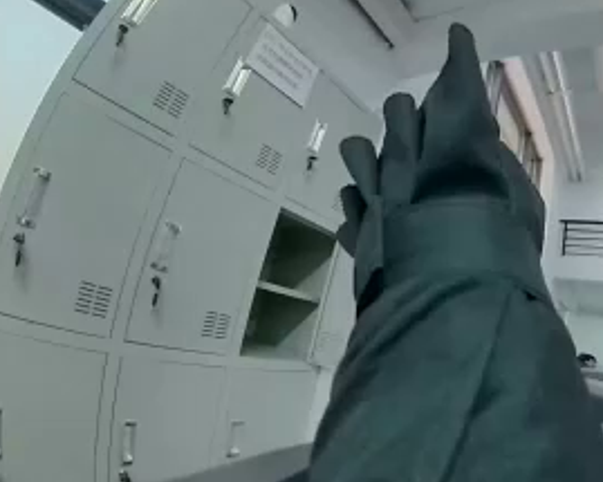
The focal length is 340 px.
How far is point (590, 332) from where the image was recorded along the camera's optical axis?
4416 millimetres

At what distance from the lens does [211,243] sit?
864 mm

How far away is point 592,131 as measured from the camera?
14.511 feet

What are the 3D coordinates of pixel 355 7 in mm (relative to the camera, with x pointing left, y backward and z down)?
(-193, -1687, -1273)

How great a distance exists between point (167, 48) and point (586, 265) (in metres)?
6.69

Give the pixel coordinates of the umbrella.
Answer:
(456, 359)

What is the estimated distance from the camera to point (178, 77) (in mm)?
782

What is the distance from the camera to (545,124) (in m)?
4.54

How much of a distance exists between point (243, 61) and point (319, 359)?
0.86 metres

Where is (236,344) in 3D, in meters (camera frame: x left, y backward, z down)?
(0.175, -0.908, 0.260)

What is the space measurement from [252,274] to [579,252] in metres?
6.46

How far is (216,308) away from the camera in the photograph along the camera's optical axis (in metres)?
0.87

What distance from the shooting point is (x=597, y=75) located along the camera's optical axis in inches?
136.86

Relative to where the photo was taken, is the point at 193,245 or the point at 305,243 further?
the point at 305,243

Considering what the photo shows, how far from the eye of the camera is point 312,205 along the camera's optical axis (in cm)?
104.7

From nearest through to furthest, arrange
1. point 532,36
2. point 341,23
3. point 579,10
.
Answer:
1. point 579,10
2. point 532,36
3. point 341,23

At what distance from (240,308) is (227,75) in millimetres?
576

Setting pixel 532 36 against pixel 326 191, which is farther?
pixel 532 36
